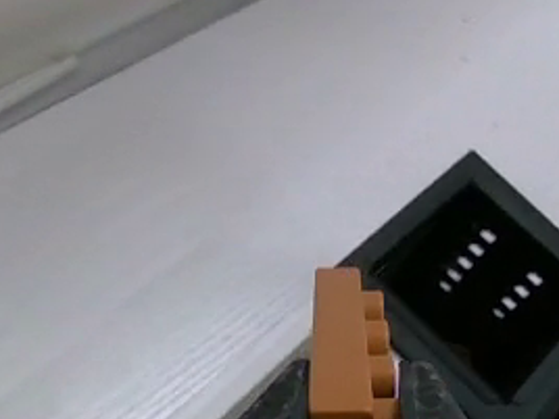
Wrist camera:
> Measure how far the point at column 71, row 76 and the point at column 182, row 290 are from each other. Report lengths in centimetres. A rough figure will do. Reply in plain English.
From the point at column 71, row 76 to the point at column 182, row 290 it is 15 centimetres.
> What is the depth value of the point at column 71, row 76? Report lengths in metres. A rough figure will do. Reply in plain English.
The distance from the camera to the point at column 71, row 76 is 0.51 metres.
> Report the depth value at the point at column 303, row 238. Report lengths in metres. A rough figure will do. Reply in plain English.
From the viewpoint of this photo, the point at column 303, row 238 is 0.48 metres away.
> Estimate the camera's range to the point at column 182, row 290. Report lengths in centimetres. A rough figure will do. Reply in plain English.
The camera sees the point at column 182, row 290 at a depth of 44 centimetres.
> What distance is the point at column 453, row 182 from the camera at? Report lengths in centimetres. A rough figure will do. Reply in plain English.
Along the camera's viewing axis, the point at column 453, row 182 is 36 centimetres out.
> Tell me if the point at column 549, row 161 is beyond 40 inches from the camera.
Nope
